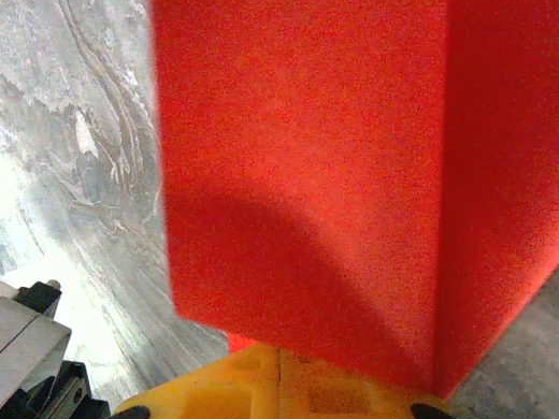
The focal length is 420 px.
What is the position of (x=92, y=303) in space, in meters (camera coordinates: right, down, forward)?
(-0.105, 0.053, 0.235)

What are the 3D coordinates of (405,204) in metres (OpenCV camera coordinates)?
(0.017, -0.001, 0.056)

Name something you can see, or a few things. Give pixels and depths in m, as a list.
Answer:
- sheet [361,158]: 0.056 m
- bench [51,136]: 0.200 m

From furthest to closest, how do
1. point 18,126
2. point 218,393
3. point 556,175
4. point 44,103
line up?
1. point 18,126
2. point 44,103
3. point 218,393
4. point 556,175

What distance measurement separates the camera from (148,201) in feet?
0.433

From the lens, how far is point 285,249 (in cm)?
6.6

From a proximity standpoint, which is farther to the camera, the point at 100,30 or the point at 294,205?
the point at 100,30

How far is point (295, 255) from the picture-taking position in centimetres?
6.5

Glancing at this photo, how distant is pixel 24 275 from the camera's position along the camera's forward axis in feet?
1.493

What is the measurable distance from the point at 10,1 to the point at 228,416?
0.687 ft

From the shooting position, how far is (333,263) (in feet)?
0.207

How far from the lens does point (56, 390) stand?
0.550 feet

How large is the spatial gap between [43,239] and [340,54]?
0.301m

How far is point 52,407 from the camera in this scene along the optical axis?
0.161 metres

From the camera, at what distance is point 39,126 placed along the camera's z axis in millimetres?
213

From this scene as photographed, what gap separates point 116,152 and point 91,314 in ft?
0.470

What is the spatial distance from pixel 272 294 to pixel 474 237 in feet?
0.106

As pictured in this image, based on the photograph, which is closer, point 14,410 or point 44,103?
point 14,410
